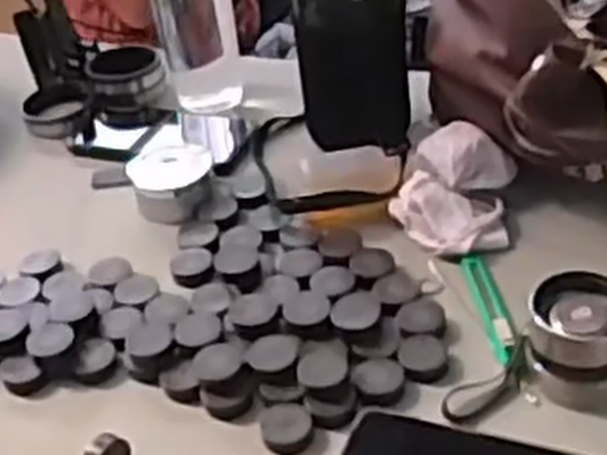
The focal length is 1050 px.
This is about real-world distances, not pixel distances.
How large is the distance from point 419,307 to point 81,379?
0.779 feet

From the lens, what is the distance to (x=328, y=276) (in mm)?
762

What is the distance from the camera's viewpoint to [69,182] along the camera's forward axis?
0.903 m

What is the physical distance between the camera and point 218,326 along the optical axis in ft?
2.370

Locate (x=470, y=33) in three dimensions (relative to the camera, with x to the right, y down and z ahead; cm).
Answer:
(12.3, -14.2, 77.1)

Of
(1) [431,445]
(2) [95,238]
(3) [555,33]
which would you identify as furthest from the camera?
(2) [95,238]

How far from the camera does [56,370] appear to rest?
2.369ft

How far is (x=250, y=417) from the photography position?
68.1 cm

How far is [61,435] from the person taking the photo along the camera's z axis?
692 mm

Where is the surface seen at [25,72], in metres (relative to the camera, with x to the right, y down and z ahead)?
(-0.271, -0.152, 1.029)

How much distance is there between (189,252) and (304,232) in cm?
8.9

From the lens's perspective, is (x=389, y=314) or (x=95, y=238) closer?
(x=389, y=314)

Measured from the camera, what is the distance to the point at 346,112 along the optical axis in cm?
87.8

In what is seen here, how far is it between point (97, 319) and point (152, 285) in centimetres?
5.5

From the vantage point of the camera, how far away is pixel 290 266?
0.775 metres

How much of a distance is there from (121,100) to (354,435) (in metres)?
0.474

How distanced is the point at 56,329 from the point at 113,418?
88 mm

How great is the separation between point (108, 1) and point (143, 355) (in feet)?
3.030

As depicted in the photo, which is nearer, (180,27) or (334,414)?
(334,414)

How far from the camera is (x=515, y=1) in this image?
28.28 inches

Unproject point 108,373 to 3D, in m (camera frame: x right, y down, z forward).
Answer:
(-0.133, 0.100, 0.721)

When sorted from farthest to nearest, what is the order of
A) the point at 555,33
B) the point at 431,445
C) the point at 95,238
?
the point at 95,238, the point at 555,33, the point at 431,445

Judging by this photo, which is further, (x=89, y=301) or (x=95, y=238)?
(x=95, y=238)
